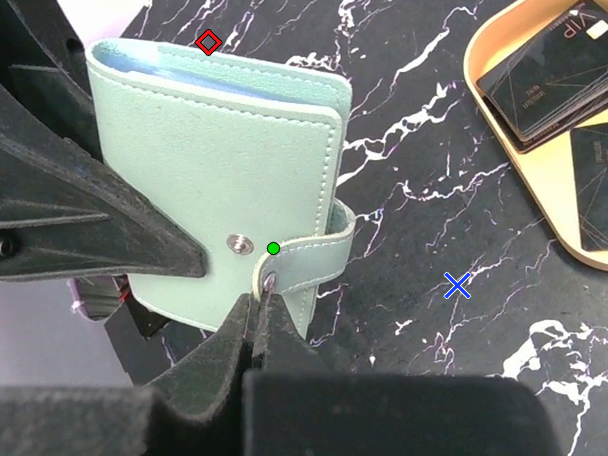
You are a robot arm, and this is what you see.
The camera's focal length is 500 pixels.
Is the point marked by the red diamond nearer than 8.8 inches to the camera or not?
no
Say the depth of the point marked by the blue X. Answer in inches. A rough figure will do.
14
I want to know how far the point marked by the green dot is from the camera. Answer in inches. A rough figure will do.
6
